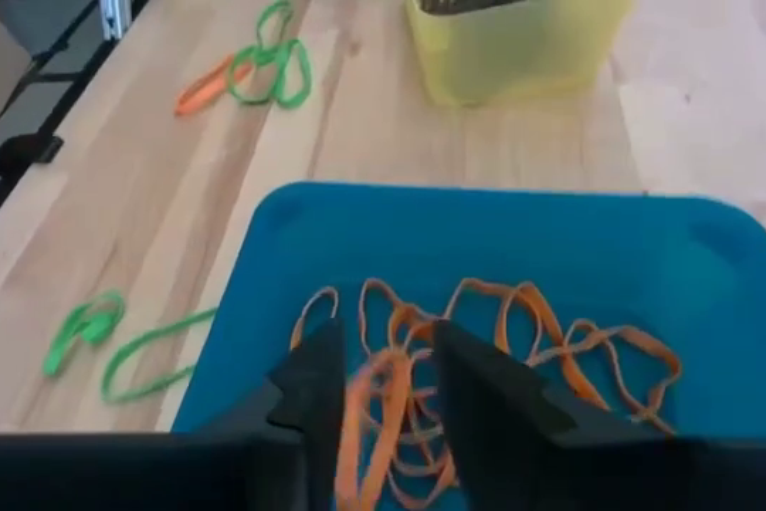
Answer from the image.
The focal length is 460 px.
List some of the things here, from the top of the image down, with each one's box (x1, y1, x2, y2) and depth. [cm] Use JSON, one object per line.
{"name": "yellow plastic container", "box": [406, 0, 631, 105], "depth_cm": 26.8}
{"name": "green rubber band", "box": [226, 0, 312, 109], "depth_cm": 38.3}
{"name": "green rubber band", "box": [43, 291, 125, 376], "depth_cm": 25.6}
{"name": "green rubber band", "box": [101, 308, 217, 405], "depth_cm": 24.4}

